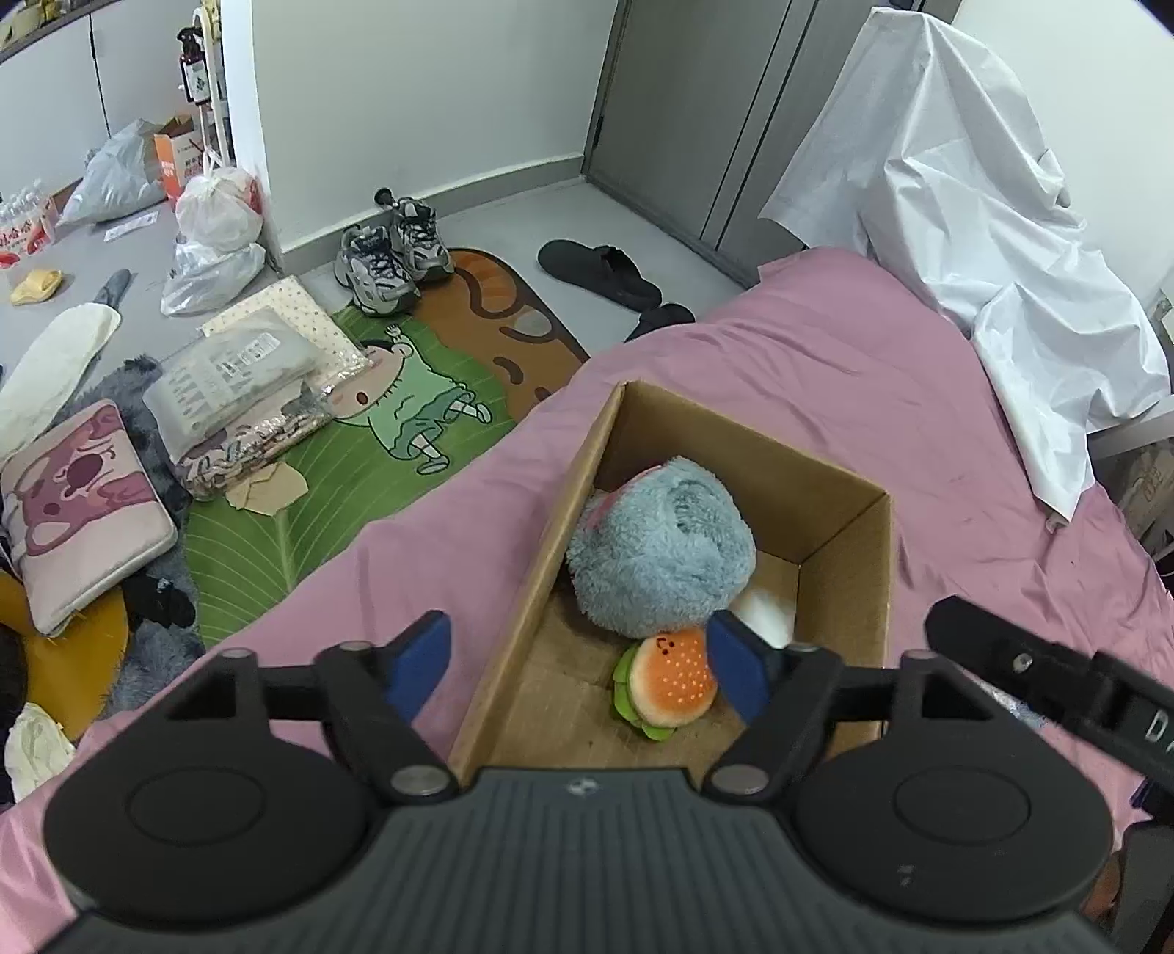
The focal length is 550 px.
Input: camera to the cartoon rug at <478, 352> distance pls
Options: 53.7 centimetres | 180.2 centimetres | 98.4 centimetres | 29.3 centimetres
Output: 98.4 centimetres
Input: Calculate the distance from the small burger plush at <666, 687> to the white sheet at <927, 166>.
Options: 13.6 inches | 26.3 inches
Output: 26.3 inches
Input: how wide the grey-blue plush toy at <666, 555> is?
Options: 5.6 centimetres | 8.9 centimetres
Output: 8.9 centimetres
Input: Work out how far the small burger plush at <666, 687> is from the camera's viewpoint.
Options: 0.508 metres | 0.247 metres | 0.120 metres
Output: 0.247 metres
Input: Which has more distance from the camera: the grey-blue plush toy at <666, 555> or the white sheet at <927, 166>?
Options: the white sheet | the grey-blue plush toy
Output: the white sheet
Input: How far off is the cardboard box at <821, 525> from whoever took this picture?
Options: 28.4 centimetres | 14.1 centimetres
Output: 28.4 centimetres
